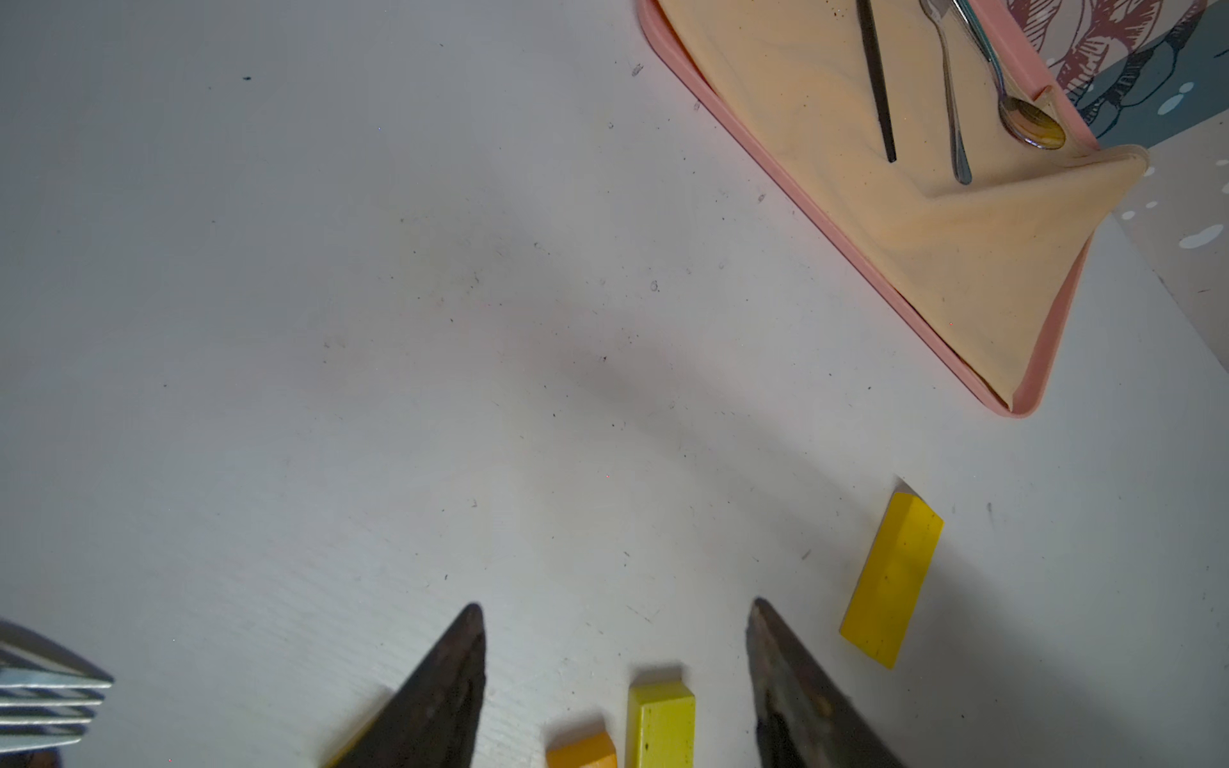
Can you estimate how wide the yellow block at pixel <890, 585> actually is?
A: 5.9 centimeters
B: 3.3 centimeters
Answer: B
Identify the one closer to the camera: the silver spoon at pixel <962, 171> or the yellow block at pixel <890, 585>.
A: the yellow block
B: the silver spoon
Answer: A
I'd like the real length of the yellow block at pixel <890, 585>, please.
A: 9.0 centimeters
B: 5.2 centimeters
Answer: A
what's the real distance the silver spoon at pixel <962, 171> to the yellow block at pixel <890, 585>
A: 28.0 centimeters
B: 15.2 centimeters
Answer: A
